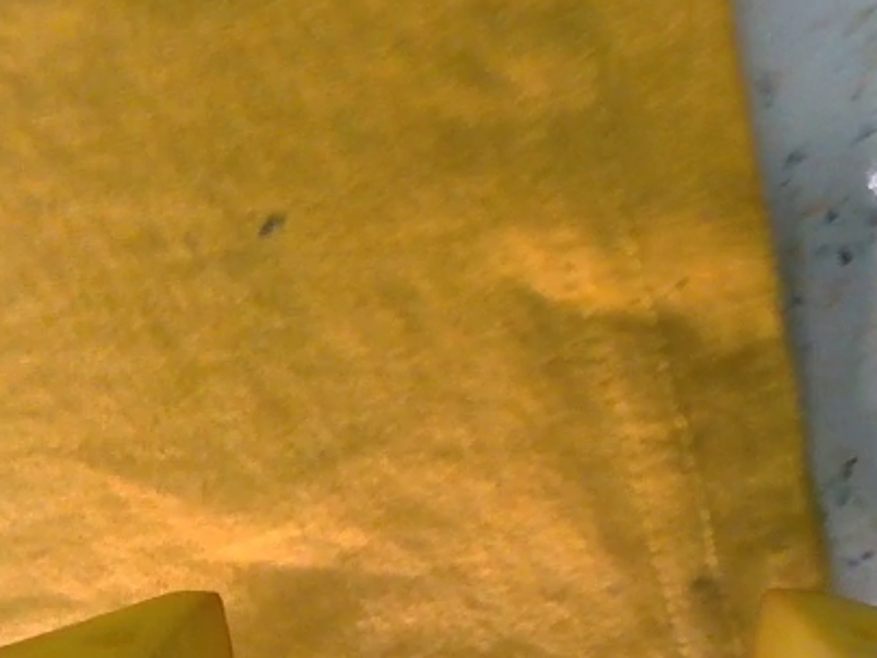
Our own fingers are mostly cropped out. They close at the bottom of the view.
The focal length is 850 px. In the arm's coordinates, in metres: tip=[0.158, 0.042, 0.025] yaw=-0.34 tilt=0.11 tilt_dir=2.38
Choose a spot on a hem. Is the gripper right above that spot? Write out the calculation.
Hem: pixel (650, 441)
Where the gripper would land: (503, 541)
Error right in the image ~ 0.018 m
Error up in the image ~ 0.016 m
Image right, in the arm's axes = (cos(yaw), sin(yaw)) = (cos(-0.34), sin(-0.34)) = (0.943, -0.333)
Image up, in the arm's axes = (-sin(yaw), cos(yaw)) = (0.333, 0.943)
Move = error right * image right + error up * image up = 0.018 * (0.943, -0.333) + 0.016 * (0.333, 0.943) = (0.022, 0.009) m
Goal = tip + move = (0.158, 0.042) + (0.022, 0.009) = (0.180, 0.051) m
Distance to move = sqrt(0.022**2 + 0.009**2) = 0.024 m
Lined up (within 0.02 m)? 0.024 >= 0.02, so no
